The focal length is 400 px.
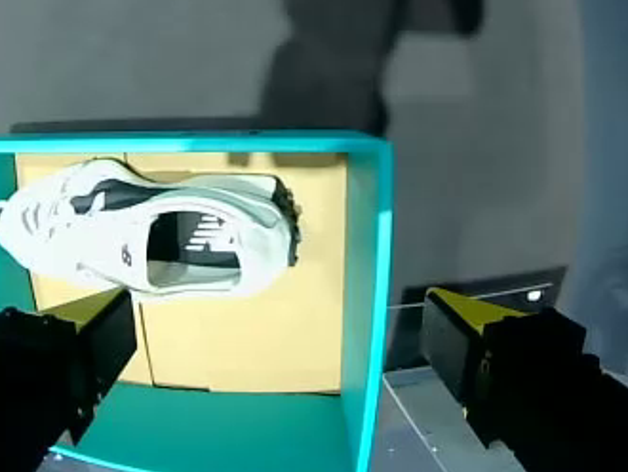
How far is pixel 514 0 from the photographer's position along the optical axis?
0.329 meters

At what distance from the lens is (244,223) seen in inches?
10.88

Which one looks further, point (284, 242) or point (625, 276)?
point (625, 276)

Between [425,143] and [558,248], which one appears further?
[558,248]

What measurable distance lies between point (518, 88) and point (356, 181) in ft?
0.686

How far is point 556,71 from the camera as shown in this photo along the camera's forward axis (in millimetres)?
354

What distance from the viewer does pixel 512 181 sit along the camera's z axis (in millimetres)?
386

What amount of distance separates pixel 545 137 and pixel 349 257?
247 millimetres

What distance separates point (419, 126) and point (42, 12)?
41.1 centimetres

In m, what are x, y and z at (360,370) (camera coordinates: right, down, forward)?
(0.037, 0.109, 0.312)

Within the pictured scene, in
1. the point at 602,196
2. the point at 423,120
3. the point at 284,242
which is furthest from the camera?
the point at 602,196

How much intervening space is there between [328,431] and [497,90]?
0.384 m

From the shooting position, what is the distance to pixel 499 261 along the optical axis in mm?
412

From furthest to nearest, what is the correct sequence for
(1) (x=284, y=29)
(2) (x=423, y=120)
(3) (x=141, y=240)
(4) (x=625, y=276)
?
(4) (x=625, y=276)
(2) (x=423, y=120)
(1) (x=284, y=29)
(3) (x=141, y=240)

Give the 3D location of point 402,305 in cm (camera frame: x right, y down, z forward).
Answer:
(9.3, 7.6, 41.8)

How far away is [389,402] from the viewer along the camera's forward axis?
452 millimetres

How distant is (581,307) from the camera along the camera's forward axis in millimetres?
445

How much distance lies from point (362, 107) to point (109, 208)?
237mm

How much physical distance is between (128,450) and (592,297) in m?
0.567

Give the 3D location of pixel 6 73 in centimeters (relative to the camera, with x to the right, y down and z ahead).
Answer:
(-33.8, -15.8, 31.9)

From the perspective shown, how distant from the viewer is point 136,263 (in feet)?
0.857

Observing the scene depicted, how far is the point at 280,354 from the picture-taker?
420 mm

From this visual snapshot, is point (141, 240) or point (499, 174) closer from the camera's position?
point (141, 240)
